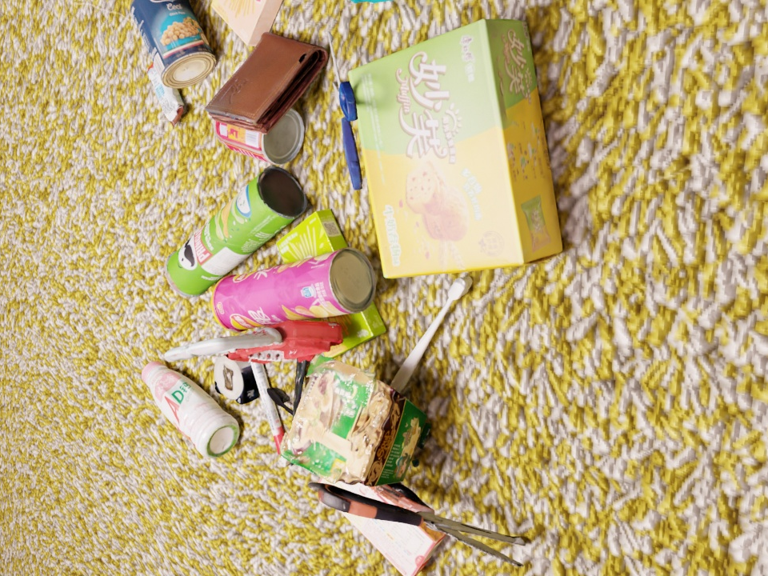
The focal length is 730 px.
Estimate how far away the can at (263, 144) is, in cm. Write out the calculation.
Opposite edges: (216, 138), (304, 125)
True size across the view ~ 10.4 cm
Size in pixels = sqrt((304 - 216)**2 + (138 - 125)**2) = 89 px
Distance = focal length * true size / size in pixels = 730 * 10.4 / 89 = 85.3 cm
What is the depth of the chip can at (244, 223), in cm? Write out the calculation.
Opposite edges: (170, 286), (297, 180)
True size across the view ~ 20.8 cm
Size in pixels = sqrt((297 - 170)**2 + (286 - 180)**2) = 165 px
Distance = focal length * true size / size in pixels = 730 * 20.8 / 165 = 92.0 cm
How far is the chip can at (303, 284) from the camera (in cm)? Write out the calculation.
Opposite edges: (214, 313), (375, 274)
True size across the view ~ 18.8 cm
Size in pixels = sqrt((375 - 214)**2 + (313 - 274)**2) = 166 px
Distance = focal length * true size / size in pixels = 730 * 18.8 / 166 = 82.7 cm
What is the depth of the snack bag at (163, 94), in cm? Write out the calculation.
Opposite edges: (153, 63), (179, 120)
True size across the view ~ 8.6 cm
Size in pixels = sqrt((179 - 153)**2 + (120 - 63)**2) = 63 px
Distance = focal length * true size / size in pixels = 730 * 8.6 / 63 = 99.7 cm
